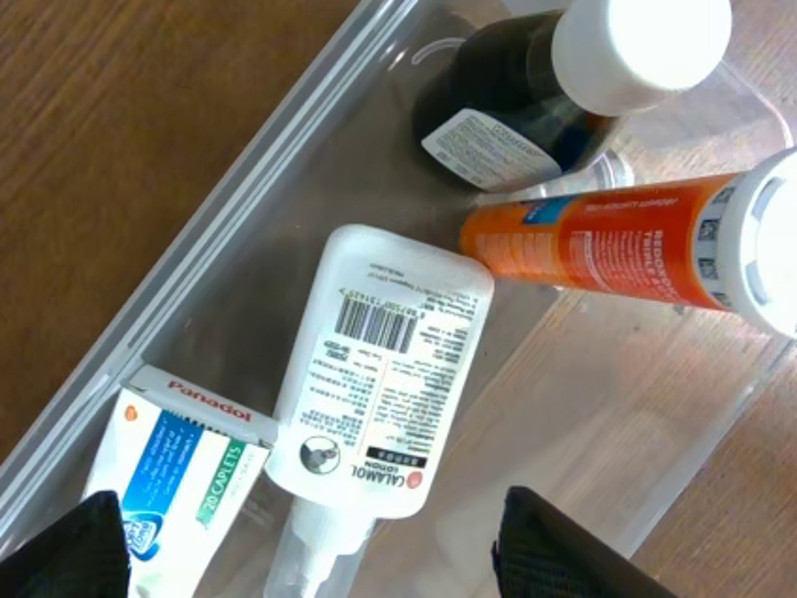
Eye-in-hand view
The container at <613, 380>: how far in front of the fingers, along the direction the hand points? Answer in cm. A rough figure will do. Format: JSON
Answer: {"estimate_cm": 14}
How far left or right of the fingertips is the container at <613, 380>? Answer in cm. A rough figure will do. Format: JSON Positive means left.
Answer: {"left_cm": -12}
